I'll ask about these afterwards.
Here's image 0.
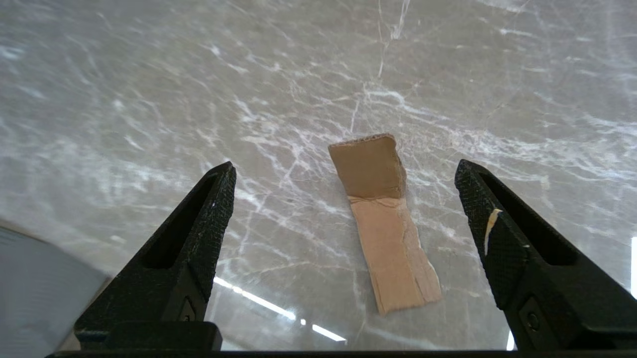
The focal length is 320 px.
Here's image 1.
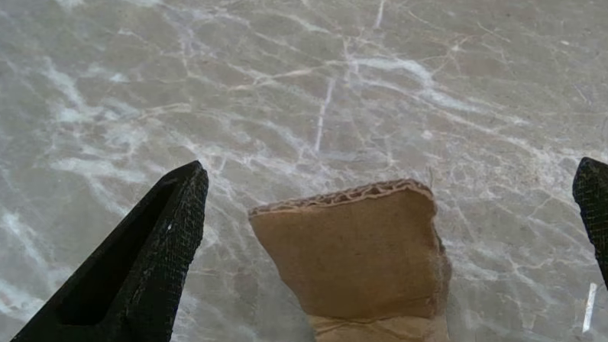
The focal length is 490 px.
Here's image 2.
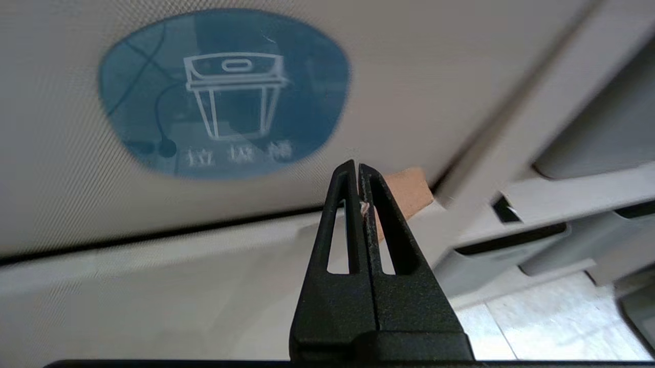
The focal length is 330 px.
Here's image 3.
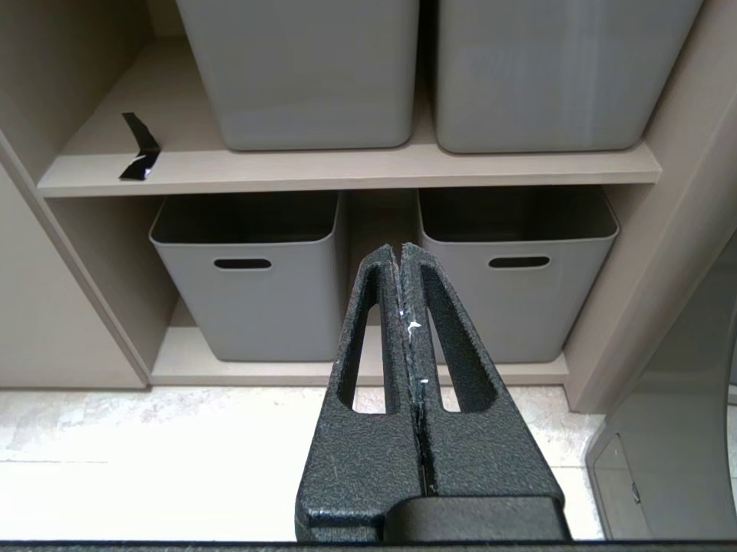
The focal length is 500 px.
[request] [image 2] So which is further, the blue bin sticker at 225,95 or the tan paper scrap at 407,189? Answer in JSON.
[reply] {"estimate": "tan paper scrap"}
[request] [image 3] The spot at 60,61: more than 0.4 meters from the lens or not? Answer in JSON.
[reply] {"estimate": true}
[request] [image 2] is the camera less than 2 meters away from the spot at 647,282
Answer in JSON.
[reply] {"estimate": true}
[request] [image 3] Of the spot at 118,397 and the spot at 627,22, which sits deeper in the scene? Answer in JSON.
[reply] {"estimate": "spot at 118,397"}
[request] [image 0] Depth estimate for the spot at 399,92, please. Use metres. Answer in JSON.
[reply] {"estimate_m": 0.287}
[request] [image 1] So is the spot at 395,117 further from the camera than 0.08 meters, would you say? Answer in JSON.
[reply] {"estimate": true}
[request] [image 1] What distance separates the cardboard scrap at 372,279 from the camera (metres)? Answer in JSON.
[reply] {"estimate_m": 0.120}
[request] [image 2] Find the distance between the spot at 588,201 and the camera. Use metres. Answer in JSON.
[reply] {"estimate_m": 0.485}
